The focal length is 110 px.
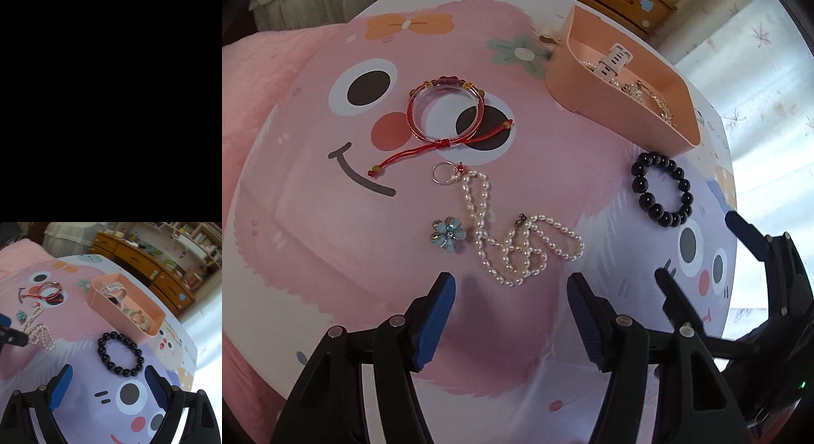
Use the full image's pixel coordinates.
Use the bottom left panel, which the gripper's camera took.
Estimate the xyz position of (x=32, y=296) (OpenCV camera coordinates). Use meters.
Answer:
(-0.178, -0.089, 0.180)

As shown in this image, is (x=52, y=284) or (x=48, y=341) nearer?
(x=48, y=341)

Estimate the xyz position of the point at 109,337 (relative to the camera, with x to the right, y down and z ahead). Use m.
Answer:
(-0.003, 0.008, 0.189)

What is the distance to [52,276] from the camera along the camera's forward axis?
235 millimetres

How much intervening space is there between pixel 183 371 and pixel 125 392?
211 millimetres

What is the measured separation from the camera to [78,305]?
0.21 m

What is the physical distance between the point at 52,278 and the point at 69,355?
8.85 inches

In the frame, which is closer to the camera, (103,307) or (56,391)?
(56,391)

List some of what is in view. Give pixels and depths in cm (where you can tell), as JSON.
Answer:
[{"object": "wooden dresser", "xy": [146, 261], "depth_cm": 69.0}, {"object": "pink tray", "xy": [121, 317], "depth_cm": 19.1}, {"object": "pale-strapped watch", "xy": [114, 290]}, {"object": "black bead bracelet", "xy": [119, 354]}]

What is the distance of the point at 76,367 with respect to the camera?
0.15 metres

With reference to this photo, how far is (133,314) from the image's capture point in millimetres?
255

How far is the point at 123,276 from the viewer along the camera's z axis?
0.27 m

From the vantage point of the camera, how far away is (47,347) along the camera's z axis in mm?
148

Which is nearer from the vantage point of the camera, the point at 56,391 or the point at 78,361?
the point at 56,391

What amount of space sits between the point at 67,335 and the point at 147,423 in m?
0.23

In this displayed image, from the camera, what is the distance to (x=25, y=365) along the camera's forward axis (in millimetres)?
118

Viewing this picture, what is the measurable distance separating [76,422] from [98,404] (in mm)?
48

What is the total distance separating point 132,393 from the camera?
162 millimetres
